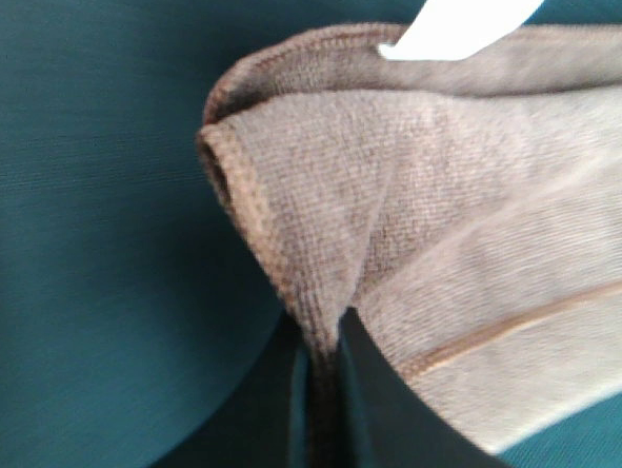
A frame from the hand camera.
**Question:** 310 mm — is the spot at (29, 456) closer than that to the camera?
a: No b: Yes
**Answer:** b

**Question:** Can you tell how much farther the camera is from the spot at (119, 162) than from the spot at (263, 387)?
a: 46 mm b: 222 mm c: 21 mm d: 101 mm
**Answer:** d

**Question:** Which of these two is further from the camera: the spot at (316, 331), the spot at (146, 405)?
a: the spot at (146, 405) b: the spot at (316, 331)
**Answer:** a

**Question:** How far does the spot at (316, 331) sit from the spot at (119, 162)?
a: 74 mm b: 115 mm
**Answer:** b

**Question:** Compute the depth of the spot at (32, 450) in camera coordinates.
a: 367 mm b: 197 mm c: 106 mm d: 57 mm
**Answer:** b

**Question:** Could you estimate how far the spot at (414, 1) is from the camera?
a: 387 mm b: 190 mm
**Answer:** b

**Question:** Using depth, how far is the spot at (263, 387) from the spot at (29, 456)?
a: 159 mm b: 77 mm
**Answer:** a

